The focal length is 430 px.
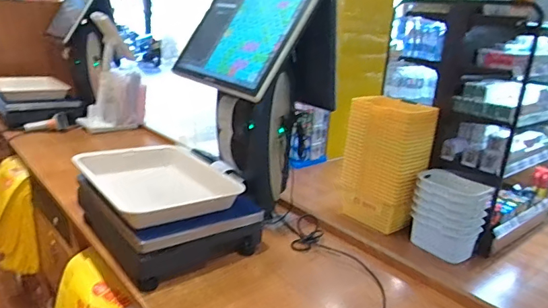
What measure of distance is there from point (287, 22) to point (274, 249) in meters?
0.483

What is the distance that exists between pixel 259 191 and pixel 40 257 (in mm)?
923

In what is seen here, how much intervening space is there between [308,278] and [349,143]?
2112 mm

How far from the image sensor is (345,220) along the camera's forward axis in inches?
112.83

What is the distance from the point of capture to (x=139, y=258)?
73.9 cm

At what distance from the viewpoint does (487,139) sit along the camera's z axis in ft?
8.536

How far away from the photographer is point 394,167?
266.1cm

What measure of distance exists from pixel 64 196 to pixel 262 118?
55.1 centimetres

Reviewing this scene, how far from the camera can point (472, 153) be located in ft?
8.689

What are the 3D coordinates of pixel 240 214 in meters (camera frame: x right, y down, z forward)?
(-0.070, 0.123, 0.868)

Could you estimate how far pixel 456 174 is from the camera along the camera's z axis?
2510 millimetres

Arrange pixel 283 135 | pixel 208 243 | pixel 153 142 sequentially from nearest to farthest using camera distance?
pixel 208 243, pixel 283 135, pixel 153 142

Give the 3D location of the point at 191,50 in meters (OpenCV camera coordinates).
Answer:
(-0.199, -0.251, 1.025)

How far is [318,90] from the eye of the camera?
92.4 cm

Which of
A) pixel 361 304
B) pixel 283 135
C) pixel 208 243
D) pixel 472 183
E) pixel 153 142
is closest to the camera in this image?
pixel 361 304

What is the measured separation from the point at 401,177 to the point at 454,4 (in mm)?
1107

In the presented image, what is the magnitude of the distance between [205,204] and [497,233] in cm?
229.6

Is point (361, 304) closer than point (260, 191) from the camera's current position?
Yes

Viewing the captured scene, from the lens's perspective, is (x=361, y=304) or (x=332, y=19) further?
(x=332, y=19)

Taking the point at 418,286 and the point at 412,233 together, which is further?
the point at 412,233

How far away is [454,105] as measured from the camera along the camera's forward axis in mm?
2586

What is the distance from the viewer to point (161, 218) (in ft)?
2.529

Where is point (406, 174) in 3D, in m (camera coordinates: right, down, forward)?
(0.811, 0.126, 2.612)
